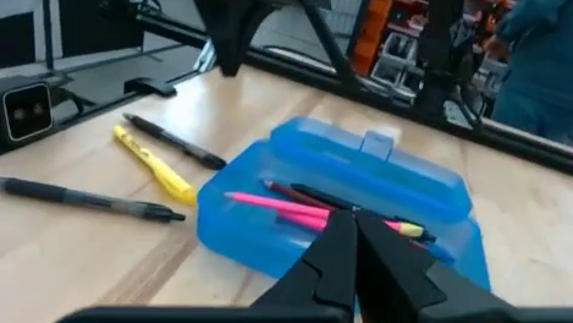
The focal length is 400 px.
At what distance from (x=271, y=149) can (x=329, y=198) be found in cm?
7.7

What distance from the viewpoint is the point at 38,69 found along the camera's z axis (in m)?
2.459

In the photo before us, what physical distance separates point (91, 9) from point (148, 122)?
8.850 feet

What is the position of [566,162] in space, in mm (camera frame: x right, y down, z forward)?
(471, 1, 634)

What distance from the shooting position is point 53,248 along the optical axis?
0.271m

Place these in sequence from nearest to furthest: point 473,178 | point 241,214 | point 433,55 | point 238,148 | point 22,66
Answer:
1. point 241,214
2. point 238,148
3. point 473,178
4. point 433,55
5. point 22,66

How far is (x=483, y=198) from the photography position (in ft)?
1.583

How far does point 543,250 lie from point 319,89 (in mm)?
427

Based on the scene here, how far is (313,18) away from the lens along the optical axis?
0.663 metres

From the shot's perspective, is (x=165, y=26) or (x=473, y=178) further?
(x=165, y=26)

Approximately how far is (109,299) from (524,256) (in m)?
0.377

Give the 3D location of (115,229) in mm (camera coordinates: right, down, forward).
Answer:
(-124, 49, 298)

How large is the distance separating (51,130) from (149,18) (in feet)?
1.519

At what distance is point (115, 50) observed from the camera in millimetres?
3043

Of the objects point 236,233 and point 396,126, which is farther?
point 396,126

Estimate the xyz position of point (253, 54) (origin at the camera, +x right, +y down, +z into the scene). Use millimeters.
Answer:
(-60, -199, 743)

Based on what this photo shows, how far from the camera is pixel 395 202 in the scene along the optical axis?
38.3 centimetres

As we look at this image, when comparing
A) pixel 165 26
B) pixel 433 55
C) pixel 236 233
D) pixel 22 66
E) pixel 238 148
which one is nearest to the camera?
pixel 236 233

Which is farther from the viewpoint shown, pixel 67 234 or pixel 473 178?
pixel 473 178

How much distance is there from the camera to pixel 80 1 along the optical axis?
2.574m

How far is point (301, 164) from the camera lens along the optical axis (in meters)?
0.401

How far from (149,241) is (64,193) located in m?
0.078

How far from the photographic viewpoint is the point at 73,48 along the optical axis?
8.801ft
